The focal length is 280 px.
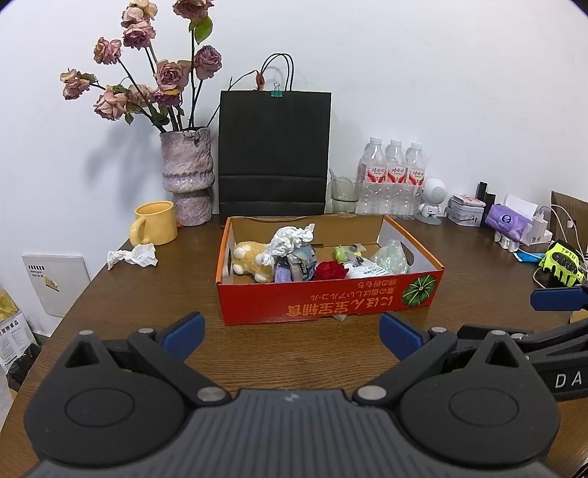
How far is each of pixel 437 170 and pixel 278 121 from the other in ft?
1.698

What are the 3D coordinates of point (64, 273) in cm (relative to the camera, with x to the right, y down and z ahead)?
(-91.3, 10.4, 81.4)

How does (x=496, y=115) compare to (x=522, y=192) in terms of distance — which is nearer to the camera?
(x=496, y=115)

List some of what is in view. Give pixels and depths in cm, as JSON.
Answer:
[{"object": "crumpled white tissue", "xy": [133, 256], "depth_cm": 48.9}, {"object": "shallow red cardboard box", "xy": [331, 300], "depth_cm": 36.0}, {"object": "red fabric rose", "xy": [330, 270], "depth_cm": 40.4}, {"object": "plush toy", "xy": [252, 260], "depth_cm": 43.9}]

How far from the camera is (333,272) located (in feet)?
1.317

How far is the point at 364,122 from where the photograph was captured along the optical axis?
0.679m

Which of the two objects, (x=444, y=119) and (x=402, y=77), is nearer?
(x=402, y=77)

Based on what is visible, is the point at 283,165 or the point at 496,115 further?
the point at 496,115

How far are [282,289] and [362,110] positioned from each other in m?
0.570

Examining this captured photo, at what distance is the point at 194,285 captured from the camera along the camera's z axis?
443 mm

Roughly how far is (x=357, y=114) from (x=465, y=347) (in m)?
0.715

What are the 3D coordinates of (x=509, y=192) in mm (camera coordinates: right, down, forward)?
(825, -206, 791)

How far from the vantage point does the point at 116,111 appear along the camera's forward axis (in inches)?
16.08

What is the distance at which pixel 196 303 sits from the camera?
0.402m

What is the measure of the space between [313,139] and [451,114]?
0.473m

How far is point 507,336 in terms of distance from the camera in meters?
0.074

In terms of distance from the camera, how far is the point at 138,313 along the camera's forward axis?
36.7cm

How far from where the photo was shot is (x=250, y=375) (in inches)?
11.35
